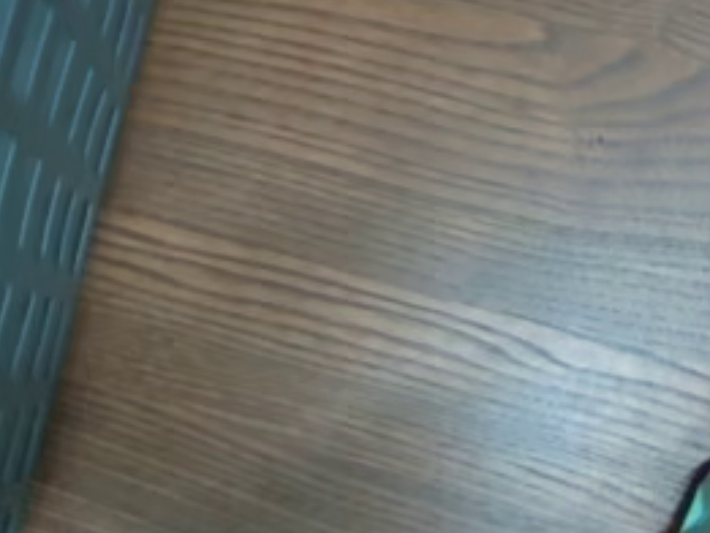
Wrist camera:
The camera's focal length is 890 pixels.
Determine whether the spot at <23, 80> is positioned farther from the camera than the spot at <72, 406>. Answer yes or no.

No

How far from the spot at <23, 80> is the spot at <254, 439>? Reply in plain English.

Approximately 17.3 centimeters.

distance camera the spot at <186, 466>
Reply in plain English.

About 34.9 centimeters.

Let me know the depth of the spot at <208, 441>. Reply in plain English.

Approximately 35.0 centimeters.

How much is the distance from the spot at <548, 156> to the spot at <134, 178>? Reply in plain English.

Estimated: 17.0 centimeters.

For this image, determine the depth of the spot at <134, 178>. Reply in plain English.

Roughly 36.5 centimeters.

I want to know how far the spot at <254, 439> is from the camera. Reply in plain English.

It's about 35.0 centimeters away.

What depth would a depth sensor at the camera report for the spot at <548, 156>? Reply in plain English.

About 35.9 centimeters.

